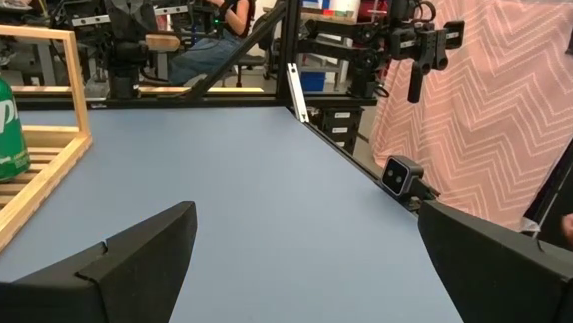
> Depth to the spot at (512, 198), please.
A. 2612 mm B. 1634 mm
B
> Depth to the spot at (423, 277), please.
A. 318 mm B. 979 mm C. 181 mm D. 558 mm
A
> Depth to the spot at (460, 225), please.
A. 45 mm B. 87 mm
B
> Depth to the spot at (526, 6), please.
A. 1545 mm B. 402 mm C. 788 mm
A
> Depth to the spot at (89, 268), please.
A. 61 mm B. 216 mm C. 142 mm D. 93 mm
A
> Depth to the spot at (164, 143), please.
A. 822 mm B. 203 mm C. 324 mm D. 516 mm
D
